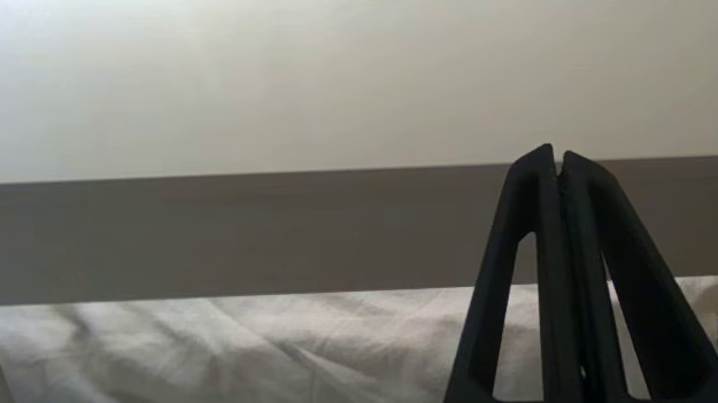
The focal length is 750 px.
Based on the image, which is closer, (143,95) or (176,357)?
(143,95)

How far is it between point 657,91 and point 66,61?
36.3cm

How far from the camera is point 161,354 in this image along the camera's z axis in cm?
75.0

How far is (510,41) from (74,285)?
0.298 metres

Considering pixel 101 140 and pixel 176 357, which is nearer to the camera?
pixel 101 140

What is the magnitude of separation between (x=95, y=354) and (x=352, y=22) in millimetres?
433

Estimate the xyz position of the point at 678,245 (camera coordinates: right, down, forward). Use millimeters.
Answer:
(180, 25, 404)

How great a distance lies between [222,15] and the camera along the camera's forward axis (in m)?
0.534

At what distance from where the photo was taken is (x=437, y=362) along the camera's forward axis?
68.3 cm

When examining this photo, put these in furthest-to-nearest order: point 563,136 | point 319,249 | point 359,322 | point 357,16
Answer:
1. point 359,322
2. point 357,16
3. point 319,249
4. point 563,136

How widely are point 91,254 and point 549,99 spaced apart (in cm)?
27.0

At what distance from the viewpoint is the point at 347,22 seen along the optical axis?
0.507 metres

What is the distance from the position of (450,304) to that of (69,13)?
1.266 feet

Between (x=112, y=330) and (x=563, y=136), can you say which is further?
(x=112, y=330)

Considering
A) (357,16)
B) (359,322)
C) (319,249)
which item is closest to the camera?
(319,249)

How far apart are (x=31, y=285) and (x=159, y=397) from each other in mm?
311

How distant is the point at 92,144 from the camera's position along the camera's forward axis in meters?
0.438

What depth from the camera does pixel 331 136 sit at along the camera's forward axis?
41.6cm

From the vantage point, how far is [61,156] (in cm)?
43.2

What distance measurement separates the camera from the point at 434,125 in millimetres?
411

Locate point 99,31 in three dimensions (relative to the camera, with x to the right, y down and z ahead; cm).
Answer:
(-16.6, -11.2, 53.5)

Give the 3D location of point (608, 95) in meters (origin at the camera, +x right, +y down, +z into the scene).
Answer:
(0.141, -0.060, 0.411)

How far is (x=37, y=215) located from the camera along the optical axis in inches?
17.07
